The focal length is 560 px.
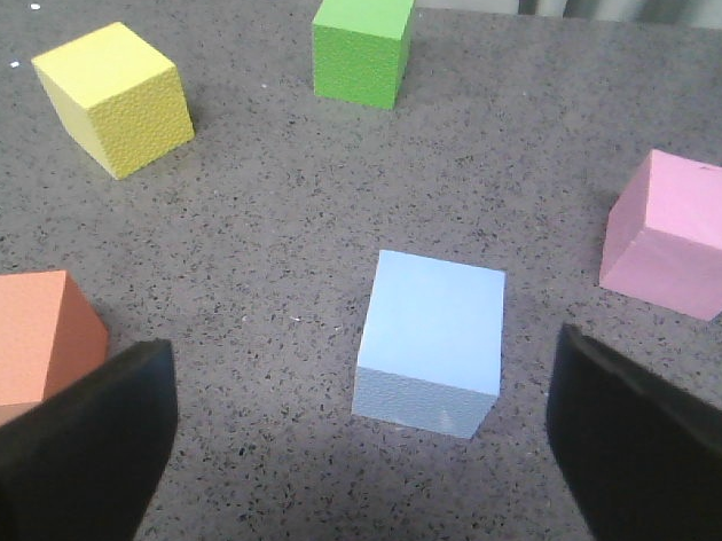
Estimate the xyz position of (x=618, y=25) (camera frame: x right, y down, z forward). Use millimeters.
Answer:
(223, -213, 482)

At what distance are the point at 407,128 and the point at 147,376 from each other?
340 millimetres

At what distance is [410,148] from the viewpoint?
39.0cm

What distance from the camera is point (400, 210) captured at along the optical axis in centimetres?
35.9

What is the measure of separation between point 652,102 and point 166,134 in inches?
14.06

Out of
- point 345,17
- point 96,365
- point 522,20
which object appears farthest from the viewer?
point 522,20

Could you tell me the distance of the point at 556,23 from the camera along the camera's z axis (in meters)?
0.48

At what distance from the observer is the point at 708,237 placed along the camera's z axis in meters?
0.28

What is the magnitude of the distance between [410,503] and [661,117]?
0.34 metres

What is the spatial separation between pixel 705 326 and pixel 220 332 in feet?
0.89

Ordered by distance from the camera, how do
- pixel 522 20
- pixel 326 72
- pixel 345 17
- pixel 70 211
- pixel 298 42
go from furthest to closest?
1. pixel 522 20
2. pixel 298 42
3. pixel 326 72
4. pixel 345 17
5. pixel 70 211

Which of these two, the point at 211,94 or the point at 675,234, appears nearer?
the point at 675,234

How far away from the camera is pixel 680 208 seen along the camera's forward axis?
0.952 feet

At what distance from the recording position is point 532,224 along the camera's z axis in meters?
0.36

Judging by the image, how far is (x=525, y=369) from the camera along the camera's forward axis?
0.996 feet

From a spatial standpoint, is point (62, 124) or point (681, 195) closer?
point (681, 195)

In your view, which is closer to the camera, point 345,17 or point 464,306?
point 464,306

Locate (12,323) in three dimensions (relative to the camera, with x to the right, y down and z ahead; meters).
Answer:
(-0.145, 0.022, 0.237)

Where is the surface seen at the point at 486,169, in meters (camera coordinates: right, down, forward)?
(0.086, -0.069, 0.382)

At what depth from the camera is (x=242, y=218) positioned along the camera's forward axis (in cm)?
35.0

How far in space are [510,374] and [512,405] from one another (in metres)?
0.02

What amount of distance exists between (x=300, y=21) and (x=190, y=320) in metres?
0.29

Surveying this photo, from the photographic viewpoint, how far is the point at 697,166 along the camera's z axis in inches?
12.09
